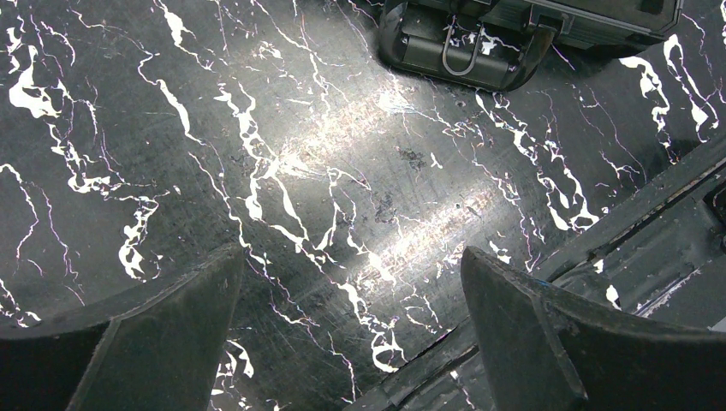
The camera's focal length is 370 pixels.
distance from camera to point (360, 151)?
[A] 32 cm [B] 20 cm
A
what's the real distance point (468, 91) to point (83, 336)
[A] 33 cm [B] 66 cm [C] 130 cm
A
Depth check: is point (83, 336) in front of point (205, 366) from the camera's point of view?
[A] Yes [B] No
A
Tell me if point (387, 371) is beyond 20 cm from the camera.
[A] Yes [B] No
A
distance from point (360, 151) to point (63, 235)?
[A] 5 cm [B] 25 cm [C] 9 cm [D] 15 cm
B
